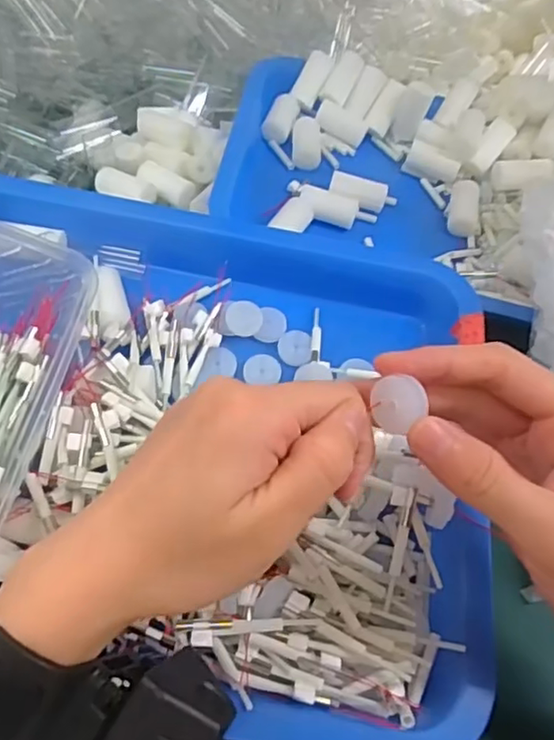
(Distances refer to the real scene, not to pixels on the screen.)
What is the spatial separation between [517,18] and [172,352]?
514 millimetres

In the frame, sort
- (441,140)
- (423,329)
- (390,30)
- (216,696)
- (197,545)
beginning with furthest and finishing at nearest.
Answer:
(390,30) → (441,140) → (423,329) → (216,696) → (197,545)

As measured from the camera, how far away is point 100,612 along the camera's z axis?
18.6 cm

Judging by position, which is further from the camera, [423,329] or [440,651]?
[423,329]

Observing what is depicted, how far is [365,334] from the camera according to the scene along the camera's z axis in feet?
1.29

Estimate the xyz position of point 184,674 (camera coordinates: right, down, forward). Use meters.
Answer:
(-0.031, 0.101, 0.200)

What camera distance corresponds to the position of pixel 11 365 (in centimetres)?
27.8

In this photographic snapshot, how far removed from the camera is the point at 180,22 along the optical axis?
509 millimetres

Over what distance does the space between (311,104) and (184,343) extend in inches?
9.95

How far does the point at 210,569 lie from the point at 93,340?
0.576 feet

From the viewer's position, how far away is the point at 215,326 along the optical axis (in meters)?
0.35

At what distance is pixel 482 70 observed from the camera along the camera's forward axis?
1.831ft

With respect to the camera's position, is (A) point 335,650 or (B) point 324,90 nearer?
(A) point 335,650

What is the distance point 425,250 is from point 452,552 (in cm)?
23.1

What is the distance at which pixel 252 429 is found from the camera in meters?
0.19

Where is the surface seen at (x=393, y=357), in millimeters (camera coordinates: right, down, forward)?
(41, -4, 213)

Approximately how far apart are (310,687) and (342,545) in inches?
2.50

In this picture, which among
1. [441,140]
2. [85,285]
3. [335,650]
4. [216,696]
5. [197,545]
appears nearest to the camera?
[197,545]

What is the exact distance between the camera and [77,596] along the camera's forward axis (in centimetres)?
18.6

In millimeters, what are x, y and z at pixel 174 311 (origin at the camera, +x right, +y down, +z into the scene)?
(-59, -33, 350)

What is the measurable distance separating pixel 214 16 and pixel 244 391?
1.423 feet

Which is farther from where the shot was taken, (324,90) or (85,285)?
(324,90)

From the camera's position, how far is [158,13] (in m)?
0.51
